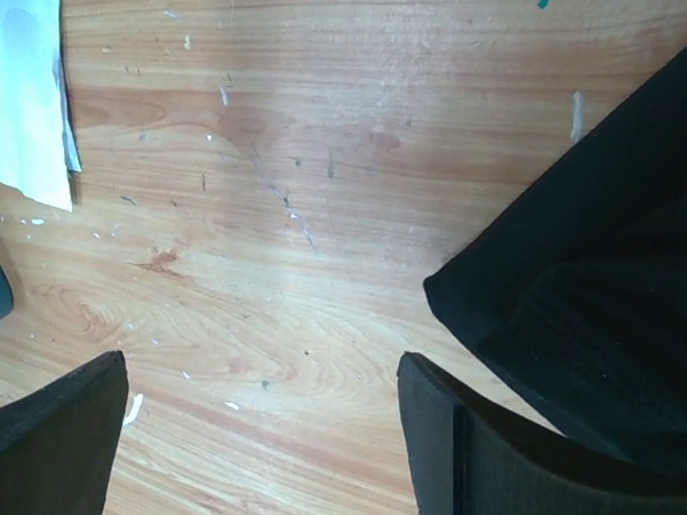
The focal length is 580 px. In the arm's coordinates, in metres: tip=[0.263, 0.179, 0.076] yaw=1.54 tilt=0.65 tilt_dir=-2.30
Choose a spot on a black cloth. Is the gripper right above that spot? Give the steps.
Black cloth: pixel (668, 327)
Where the gripper would land: (355, 279)
Gap right in the picture ≈ 0.085 m
Gap up in the picture ≈ 0.022 m (measured in the arm's xy plane; from this camera angle, the point appears below the landing spot)
Picture right, in the arm's axes = (cos(yaw), sin(yaw)) = (cos(1.54), sin(1.54)) = (0.031, 1.000)
Picture up, in the arm's axes = (-sin(yaw), cos(yaw)) = (-1.000, 0.031)
Move = gap right * picture right + gap up * picture up = 0.085 * (0.031, 1.000) + 0.022 * (-1.000, 0.031) = (-0.019, 0.086) m
Target = tip + move = (0.263, 0.179) + (-0.019, 0.086) = (0.244, 0.265) m
Distance to move = sqrt((-0.019)^2 + 0.086^2) = 0.088 m
Lined up (within 0.02 m)? 0.088 >= 0.02, so no
